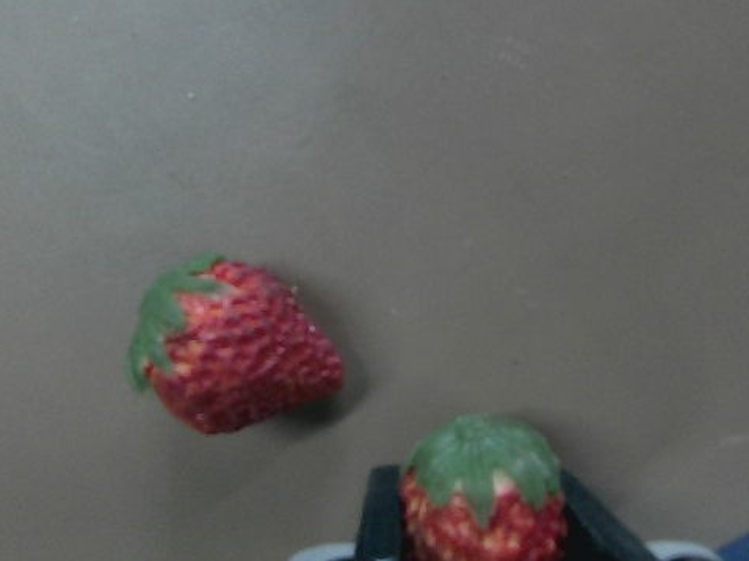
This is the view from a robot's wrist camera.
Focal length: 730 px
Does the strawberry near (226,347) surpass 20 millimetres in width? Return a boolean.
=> True
